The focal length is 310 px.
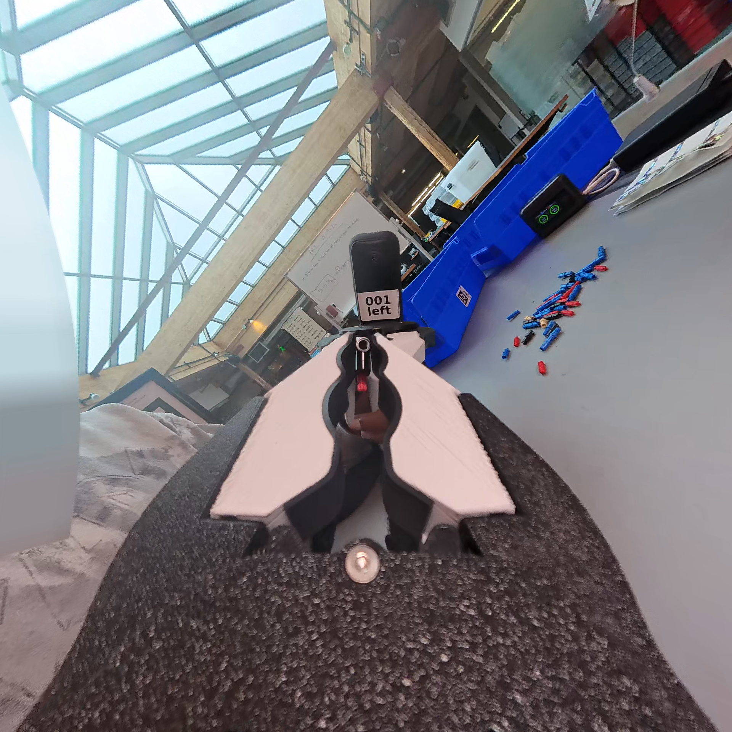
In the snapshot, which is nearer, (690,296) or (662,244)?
(690,296)

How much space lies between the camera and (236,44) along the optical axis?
4.314 m

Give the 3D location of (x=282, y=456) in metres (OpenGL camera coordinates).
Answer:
(-0.021, -0.022, -0.076)

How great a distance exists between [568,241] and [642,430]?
35.3cm

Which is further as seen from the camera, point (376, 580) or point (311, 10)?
point (311, 10)

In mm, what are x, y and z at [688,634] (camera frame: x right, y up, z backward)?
(102, -85, -97)

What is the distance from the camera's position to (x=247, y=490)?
0.068 meters

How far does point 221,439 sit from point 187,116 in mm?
6860

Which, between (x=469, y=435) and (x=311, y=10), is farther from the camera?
(x=311, y=10)

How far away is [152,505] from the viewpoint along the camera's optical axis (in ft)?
0.212

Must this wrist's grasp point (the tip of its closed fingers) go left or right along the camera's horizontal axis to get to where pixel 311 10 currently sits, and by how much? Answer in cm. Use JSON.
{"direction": "left", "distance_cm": 77.1}

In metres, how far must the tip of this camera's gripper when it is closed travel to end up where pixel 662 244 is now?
0.272

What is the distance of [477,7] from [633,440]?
637.5 centimetres

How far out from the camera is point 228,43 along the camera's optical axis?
4.248m

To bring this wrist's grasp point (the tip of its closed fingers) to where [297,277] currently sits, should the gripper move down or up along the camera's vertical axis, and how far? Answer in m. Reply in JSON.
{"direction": "up", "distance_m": 0.726}

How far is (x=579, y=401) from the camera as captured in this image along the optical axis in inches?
7.94

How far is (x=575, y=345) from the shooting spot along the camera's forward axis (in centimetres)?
24.5

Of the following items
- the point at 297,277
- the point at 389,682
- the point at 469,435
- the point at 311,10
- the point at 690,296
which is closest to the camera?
the point at 389,682

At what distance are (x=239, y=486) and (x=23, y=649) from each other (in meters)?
0.220

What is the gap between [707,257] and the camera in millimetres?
200

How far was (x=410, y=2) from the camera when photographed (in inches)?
168.70

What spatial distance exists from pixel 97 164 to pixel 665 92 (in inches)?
283.45

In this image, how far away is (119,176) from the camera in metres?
4.828

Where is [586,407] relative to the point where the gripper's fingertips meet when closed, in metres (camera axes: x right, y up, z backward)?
(0.139, -0.041, -0.041)

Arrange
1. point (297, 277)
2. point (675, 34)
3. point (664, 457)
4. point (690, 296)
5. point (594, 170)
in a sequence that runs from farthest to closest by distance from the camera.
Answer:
point (675, 34), point (297, 277), point (594, 170), point (690, 296), point (664, 457)

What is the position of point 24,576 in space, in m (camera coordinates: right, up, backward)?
(-0.203, -0.125, -0.183)

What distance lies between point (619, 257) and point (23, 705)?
502 millimetres
